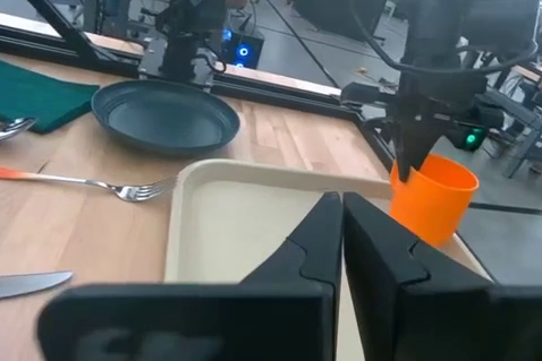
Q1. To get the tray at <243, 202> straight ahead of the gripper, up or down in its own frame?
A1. down

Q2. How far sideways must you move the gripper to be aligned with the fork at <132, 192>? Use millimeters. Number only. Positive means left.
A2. 199

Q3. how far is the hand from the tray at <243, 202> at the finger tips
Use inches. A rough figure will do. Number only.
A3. 14

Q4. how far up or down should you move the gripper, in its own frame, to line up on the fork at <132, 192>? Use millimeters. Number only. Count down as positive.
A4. 122

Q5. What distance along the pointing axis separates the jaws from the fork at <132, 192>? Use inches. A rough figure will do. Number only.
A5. 10

